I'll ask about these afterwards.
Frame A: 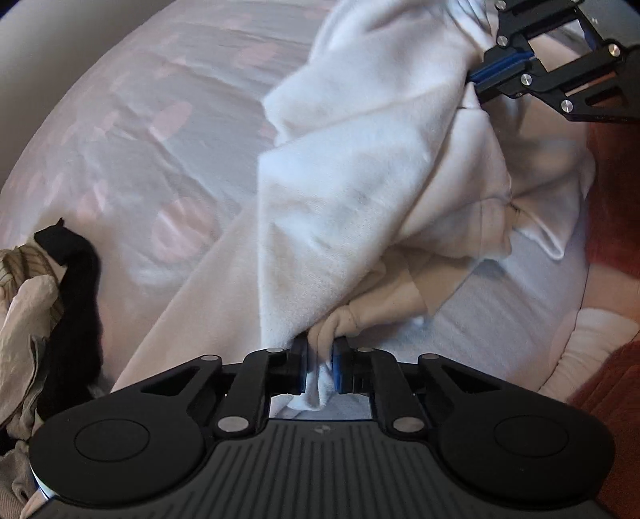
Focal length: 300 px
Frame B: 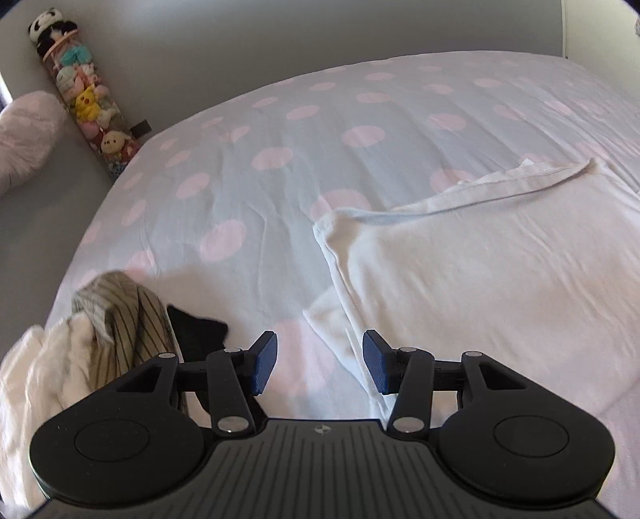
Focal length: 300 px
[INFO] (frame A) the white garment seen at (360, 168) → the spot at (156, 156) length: 0.282 meters
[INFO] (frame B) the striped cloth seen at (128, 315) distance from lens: 0.270 meters
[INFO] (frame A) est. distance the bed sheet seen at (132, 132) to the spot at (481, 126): 0.435 meters
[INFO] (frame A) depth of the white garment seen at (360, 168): 0.144 meters
